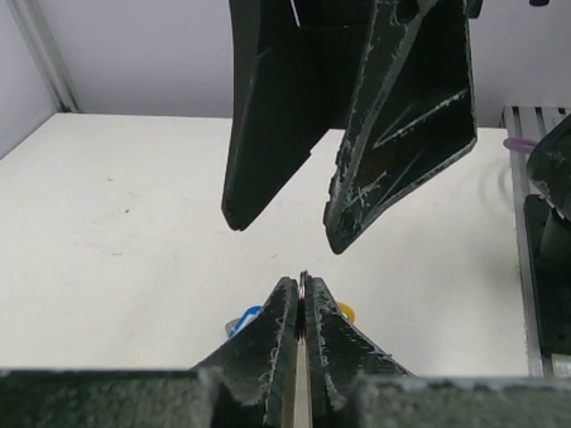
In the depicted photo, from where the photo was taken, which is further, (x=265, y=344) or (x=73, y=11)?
(x=73, y=11)

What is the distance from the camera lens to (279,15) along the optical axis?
0.20 metres

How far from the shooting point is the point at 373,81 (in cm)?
16.1

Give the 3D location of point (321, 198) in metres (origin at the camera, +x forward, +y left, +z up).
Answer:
(0.573, -0.042, 0.017)

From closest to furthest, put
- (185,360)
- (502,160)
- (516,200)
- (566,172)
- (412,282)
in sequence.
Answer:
(566,172) → (185,360) → (412,282) → (516,200) → (502,160)

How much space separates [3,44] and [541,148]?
0.76 metres

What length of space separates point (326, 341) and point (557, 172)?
1.141 feet

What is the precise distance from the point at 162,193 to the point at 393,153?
0.48m

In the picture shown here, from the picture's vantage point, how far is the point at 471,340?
0.41 m

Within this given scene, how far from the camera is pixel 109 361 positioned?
1.434 ft

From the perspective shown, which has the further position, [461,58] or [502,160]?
[502,160]

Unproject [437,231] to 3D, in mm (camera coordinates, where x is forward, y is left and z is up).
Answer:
(508, -158, -18)

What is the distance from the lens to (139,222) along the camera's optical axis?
22.86 inches

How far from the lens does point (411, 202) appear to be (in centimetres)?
54.8

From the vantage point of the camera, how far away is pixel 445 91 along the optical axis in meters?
0.18

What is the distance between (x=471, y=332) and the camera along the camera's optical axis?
41.1cm

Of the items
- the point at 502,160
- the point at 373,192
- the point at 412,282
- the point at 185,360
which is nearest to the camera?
the point at 373,192

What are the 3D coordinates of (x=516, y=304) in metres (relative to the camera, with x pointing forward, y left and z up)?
(0.427, -0.204, -0.081)

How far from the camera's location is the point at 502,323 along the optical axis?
0.41 metres

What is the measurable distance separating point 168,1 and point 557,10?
1.700 feet

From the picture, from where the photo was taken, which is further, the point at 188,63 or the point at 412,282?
the point at 188,63

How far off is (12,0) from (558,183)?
79.5 cm

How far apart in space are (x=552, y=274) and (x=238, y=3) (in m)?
0.37
